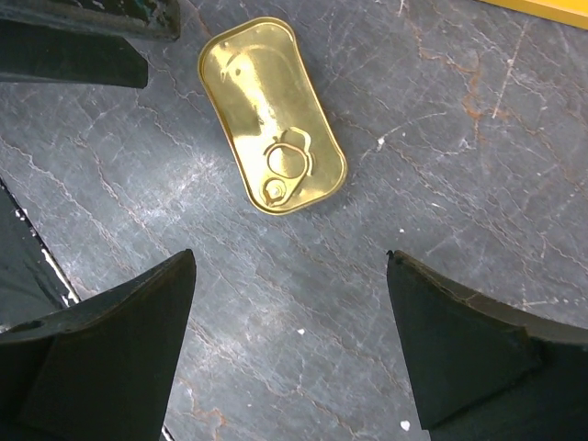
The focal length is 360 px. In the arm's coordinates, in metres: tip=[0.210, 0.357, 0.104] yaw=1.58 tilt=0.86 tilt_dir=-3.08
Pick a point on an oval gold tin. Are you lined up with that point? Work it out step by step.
Oval gold tin: pixel (254, 77)
Where the gripper would land, going straight down: (299, 242)
Offset right in the picture ≈ -0.021 m
Offset up in the picture ≈ 0.091 m
Picture right, in the arm's axes = (cos(yaw), sin(yaw)) = (cos(1.58), sin(1.58)) = (-0.009, 1.000)
Picture up, in the arm's axes = (-sin(yaw), cos(yaw)) = (-1.000, -0.009)
Move = offset right · picture right + offset up · picture up = -0.021 · (-0.009, 1.000) + 0.091 · (-1.000, -0.009) = (-0.091, -0.022) m
Target = tip + move = (0.210, 0.357) + (-0.091, -0.022) = (0.119, 0.335) m
Length of the move = √((-0.091)² + (-0.022)²) = 0.094 m
Lined up (within 0.02 m)? 0.094 ≥ 0.02, so no
